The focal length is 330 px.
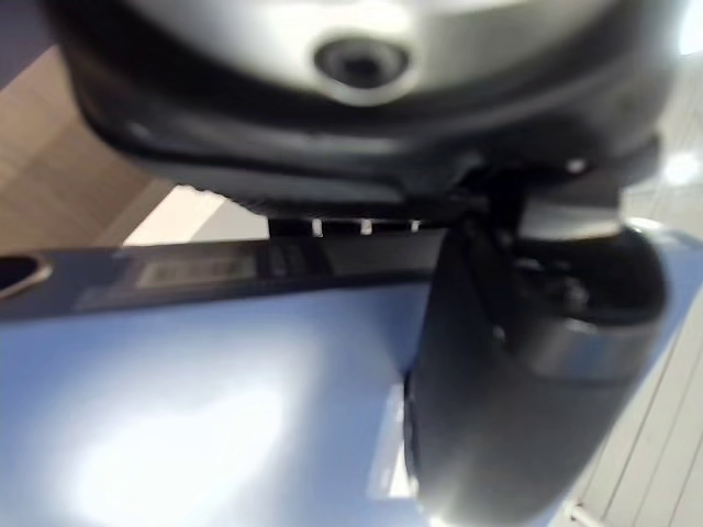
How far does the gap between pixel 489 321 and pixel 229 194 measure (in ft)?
0.172

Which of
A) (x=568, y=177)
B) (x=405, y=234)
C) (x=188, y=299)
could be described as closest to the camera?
(x=568, y=177)

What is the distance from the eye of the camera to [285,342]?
79 millimetres

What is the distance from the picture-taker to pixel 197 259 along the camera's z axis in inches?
3.27

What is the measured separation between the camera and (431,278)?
0.240ft

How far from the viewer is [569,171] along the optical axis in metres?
0.050

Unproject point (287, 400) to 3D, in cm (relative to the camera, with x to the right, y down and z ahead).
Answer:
(-2.2, 3.1, 8.8)

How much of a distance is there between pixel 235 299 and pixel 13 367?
0.155ft

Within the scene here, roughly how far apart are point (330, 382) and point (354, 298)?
0.088 ft

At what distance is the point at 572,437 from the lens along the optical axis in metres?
0.055

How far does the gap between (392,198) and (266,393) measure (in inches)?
2.35

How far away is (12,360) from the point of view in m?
0.066

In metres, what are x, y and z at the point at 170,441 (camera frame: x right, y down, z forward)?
(-0.053, 0.042, 0.088)

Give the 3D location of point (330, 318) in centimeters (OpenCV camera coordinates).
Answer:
(-0.9, 0.8, 7.8)

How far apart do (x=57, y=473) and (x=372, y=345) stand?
0.090m

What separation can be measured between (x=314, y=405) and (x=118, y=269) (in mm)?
60

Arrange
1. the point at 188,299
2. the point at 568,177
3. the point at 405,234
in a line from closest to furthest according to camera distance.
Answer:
the point at 568,177
the point at 188,299
the point at 405,234

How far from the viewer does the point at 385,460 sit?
0.111m

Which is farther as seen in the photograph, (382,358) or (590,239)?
(382,358)

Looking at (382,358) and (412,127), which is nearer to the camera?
(412,127)

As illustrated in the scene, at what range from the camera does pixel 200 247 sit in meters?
0.088

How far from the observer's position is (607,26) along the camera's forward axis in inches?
1.36

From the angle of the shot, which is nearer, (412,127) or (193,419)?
(412,127)
